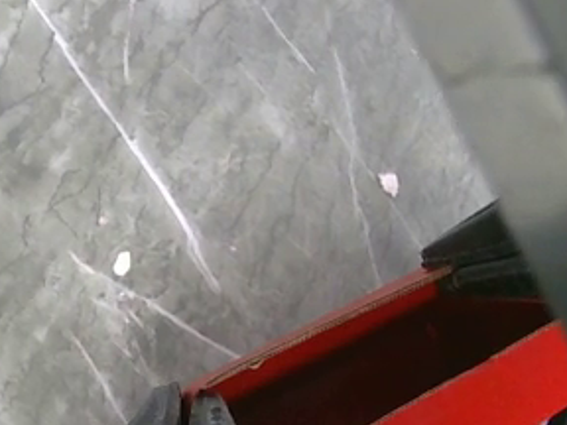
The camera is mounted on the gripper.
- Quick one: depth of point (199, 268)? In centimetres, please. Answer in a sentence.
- The picture puts point (199, 268) at a depth of 25.2 centimetres.
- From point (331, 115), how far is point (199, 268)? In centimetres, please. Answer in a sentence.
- The Euclidean distance from point (331, 115) to point (199, 268) measures 8.1 centimetres.
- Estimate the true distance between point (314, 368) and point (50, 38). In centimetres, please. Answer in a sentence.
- Point (314, 368) and point (50, 38) are 14.7 centimetres apart.
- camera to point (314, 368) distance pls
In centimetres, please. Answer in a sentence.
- The estimated depth of point (314, 368) from the camera is 18.5 centimetres.
